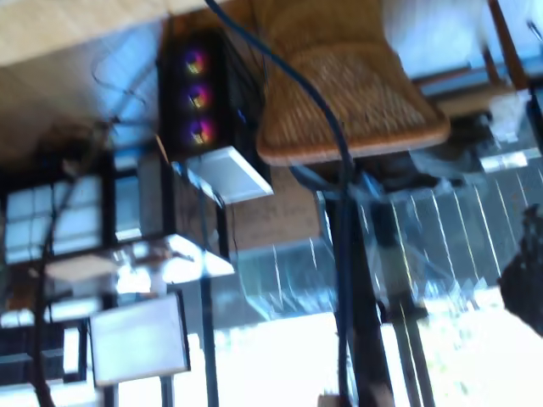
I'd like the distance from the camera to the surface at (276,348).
271.9 cm.
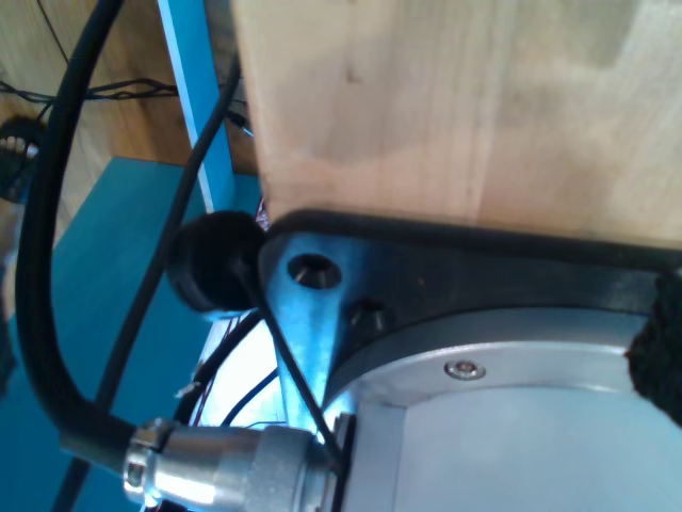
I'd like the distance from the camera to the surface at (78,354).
109.0 cm.
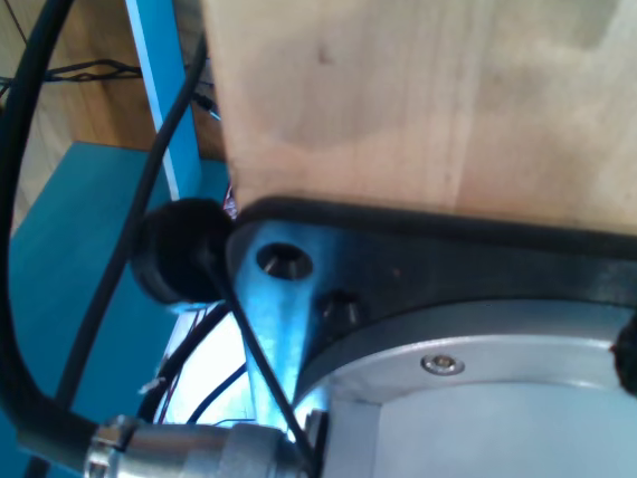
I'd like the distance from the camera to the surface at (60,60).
120.7 cm.
